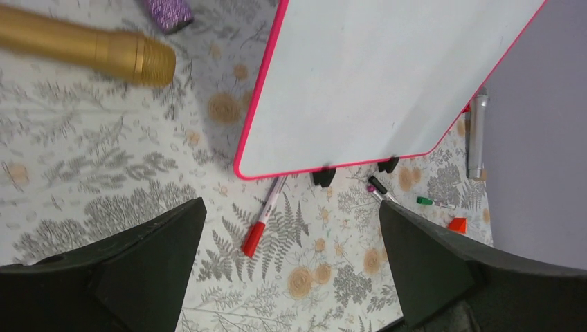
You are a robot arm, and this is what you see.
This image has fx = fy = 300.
Left or right: which way does the gold cylinder seen at 90,52 travel to reach the red-capped marker seen at 262,220 in this shot?
right
depth relative to the camera, the gold cylinder seen at 90,52 vs the red-capped marker seen at 262,220: farther or closer?
closer
As the frame is displayed, does the gold cylinder seen at 90,52 sit down or up from the red-capped marker seen at 262,220?
up
